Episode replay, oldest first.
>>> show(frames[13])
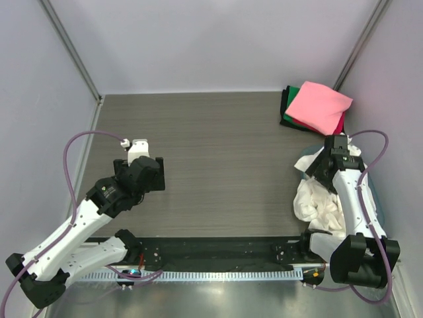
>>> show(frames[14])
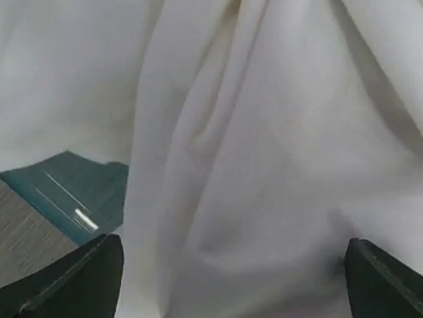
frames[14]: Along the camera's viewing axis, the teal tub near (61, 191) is 26.2 centimetres out.
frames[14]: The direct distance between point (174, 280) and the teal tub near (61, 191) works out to 13.5 centimetres.
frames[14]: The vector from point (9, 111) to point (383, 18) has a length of 11.7 centimetres.
